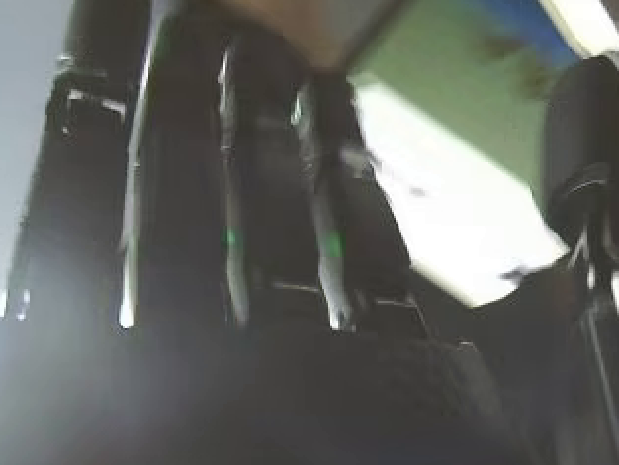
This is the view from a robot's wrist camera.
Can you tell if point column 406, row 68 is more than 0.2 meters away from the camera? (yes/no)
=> Yes
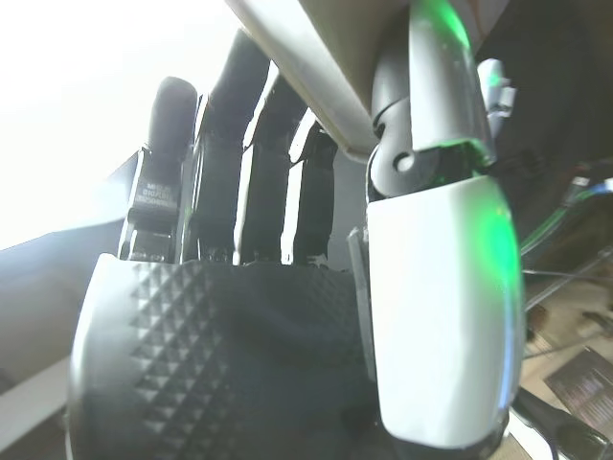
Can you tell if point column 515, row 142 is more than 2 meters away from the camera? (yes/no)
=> No
